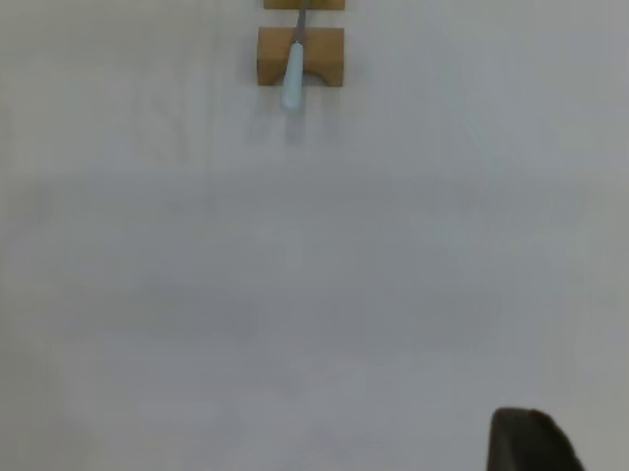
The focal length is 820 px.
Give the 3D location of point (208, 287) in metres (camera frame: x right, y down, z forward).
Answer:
(-0.066, 0.032, 0.511)

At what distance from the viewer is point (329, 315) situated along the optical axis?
504mm

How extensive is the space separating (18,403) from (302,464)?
0.547 feet

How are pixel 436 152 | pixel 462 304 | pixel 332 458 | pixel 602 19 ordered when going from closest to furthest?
pixel 332 458
pixel 462 304
pixel 436 152
pixel 602 19

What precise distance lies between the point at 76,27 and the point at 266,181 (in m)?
0.199

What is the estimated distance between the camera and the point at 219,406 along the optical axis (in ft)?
1.550

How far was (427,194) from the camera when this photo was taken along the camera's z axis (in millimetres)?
550

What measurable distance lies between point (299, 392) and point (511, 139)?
233 mm

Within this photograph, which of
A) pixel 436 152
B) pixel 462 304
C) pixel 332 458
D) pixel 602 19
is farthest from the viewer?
pixel 602 19

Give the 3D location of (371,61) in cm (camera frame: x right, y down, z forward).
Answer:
(4.1, -12.7, 60.6)

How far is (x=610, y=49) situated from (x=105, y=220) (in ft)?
1.249

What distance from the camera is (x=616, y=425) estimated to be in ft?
1.560

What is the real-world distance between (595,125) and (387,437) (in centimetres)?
26.8

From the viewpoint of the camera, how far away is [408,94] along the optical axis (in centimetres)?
59.2

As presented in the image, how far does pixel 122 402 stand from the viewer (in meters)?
0.472

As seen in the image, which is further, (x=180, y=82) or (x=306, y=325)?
(x=180, y=82)

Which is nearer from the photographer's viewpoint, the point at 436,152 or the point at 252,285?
the point at 252,285

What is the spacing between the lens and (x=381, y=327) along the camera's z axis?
0.501 metres

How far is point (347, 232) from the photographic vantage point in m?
0.534

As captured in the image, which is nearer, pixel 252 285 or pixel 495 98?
pixel 252 285

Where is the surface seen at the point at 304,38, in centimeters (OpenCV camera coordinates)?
(-0.7, -13.8, 57.9)

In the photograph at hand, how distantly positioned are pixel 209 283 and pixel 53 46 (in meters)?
0.232

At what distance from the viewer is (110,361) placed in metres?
0.484
